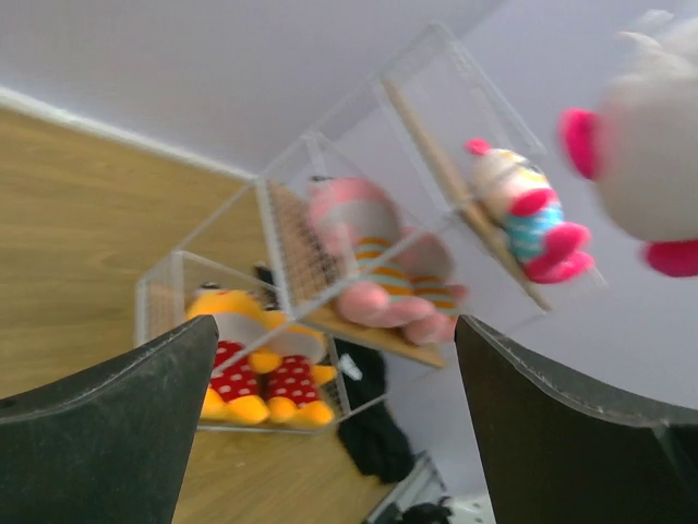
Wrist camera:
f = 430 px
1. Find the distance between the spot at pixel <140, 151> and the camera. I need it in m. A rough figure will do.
0.72 m, roughly.
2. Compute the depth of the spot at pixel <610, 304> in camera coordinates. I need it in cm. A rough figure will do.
79 cm, roughly.
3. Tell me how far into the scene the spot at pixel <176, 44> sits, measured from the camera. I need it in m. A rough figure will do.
Looks like 0.63 m.
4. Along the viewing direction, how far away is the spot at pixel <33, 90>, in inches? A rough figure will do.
It's 23 in away.
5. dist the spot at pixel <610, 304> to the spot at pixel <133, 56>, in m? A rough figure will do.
Somewhere around 0.90 m.
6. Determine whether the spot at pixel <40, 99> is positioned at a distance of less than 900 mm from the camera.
Yes.
